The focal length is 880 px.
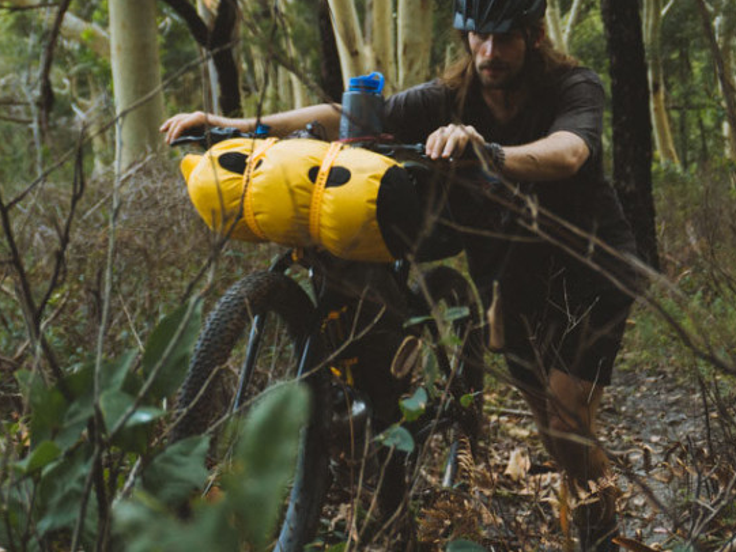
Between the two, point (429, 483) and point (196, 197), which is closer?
point (196, 197)

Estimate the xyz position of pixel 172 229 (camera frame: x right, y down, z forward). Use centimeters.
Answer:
(-121, -29, 536)

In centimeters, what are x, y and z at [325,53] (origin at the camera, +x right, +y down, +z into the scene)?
(-54, -283, 1117)

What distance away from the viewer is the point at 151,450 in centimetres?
150

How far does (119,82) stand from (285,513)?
7414 mm

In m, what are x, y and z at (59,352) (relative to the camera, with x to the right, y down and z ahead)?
(-1.57, 0.39, 4.38)

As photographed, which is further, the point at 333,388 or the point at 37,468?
the point at 333,388

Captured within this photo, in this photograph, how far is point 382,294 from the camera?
9.88 feet

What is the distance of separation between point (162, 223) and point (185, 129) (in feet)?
8.73

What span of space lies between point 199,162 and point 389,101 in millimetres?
1031

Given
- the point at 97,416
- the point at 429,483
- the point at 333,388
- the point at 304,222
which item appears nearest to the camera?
the point at 97,416

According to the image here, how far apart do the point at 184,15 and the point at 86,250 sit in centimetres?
570

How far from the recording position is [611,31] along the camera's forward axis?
825 cm

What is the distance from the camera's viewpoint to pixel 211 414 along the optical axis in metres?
2.37

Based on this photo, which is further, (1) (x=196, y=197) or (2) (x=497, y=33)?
(2) (x=497, y=33)

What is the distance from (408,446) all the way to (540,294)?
3.57 feet

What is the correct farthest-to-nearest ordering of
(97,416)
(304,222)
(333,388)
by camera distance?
(333,388) > (304,222) > (97,416)

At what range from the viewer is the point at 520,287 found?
3.33m

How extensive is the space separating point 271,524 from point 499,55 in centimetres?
259

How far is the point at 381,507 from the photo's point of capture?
3.24 meters

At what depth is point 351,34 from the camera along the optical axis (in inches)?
394

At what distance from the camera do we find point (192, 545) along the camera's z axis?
1.97 ft

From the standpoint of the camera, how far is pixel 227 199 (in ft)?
8.12
